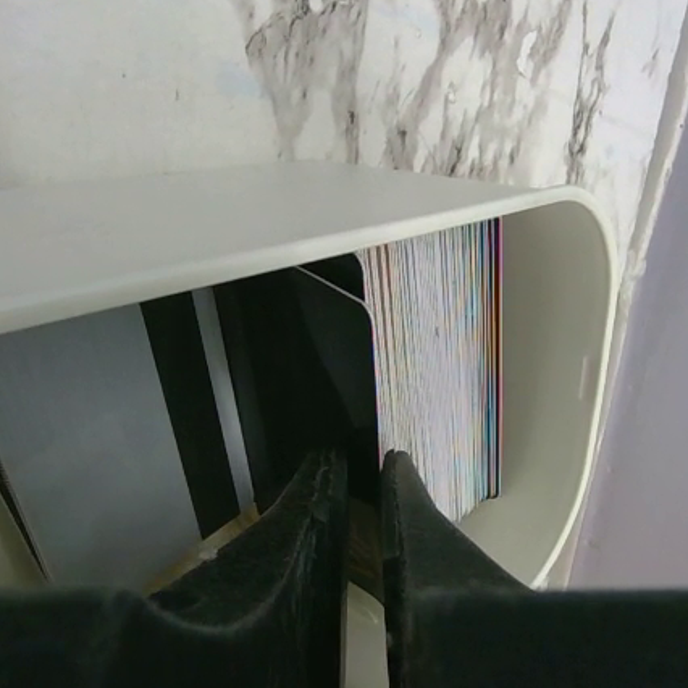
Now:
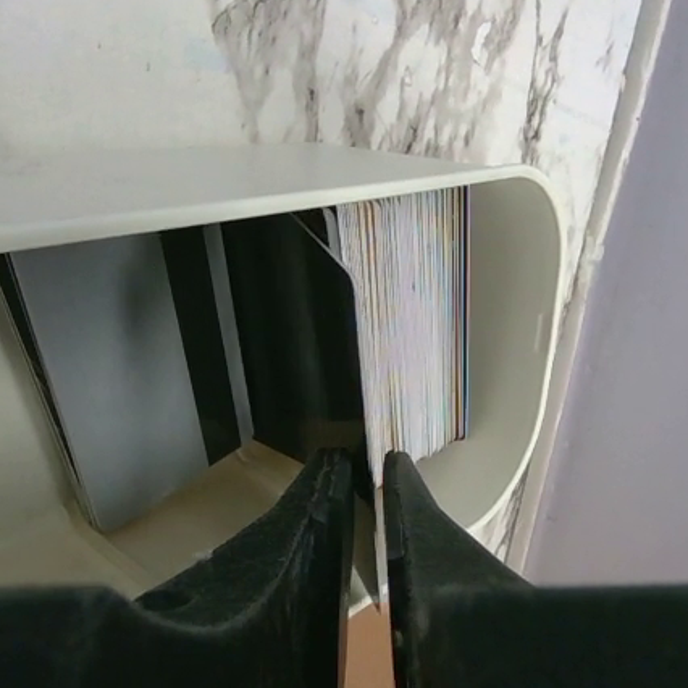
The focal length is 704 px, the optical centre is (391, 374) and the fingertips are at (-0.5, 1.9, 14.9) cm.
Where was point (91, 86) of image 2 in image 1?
[115, 120]
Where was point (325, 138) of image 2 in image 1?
[366, 163]
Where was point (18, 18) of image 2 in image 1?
[34, 49]
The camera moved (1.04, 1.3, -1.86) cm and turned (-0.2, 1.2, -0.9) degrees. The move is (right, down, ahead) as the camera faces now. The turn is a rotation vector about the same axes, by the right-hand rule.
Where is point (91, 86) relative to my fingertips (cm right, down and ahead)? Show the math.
Same point in image 1: (115, 120)
Lens distortion: small
With the camera's turn undone = (115, 120) rotated by (0.2, -1.2, 0.9) degrees = (102, 111)
Disparity in y = 111 - 86 = 25 px
Pixels from centre = 111 - 374 = -263 px
Depth = (focal length × move down - pixels from centre × move ahead) / disparity = (704 × 1.3 - (-263) × (-1.86)) / 25 = (915.2 - 489.18) / 25 = 426.02 / 25 = 17.0 cm
Right of the camera = (x - centre x) × depth / focal length = (91 - 391) × 17.0 / 704 = -7.2 cm
Down from the camera = (y - centre y) × depth / focal length = (86 - 374) × 17.0 / 704 = -7.0 cm
From the fingertips = (right, down, depth) - fingertips = (-7.2, -7.0, 17.0) - (-0.5, 1.9, 14.9) = (-6.7, -8.9, 2.1) cm
Between the fingers? no
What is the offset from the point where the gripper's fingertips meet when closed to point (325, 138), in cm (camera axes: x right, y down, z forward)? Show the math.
Same point in image 1: (366, 163)
Lens distortion: small
With the camera's turn undone = (366, 163) rotated by (0.2, -1.2, 0.9) degrees = (355, 160)
Disparity in x = 355 - 325 = 30 px
Pixels from centre = 355 - 391 = -36 px
Depth = (focal length × move right - pixels from centre × move ahead) / disparity = (704 × 1.04 - (-36) × (-1.86)) / 30 = (732.16 - 66.96) / 30 = 665.2 / 30 = 22.2 cm
Right of the camera = (x - centre x) × depth / focal length = (325 - 391) × 22.2 / 704 = -2.1 cm
Down from the camera = (y - centre y) × depth / focal length = (138 - 374) × 22.2 / 704 = -7.4 cm
From the fingertips = (right, down, depth) - fingertips = (-2.1, -7.4, 22.2) - (-0.5, 1.9, 14.9) = (-1.6, -9.3, 7.3) cm
Between the fingers? no
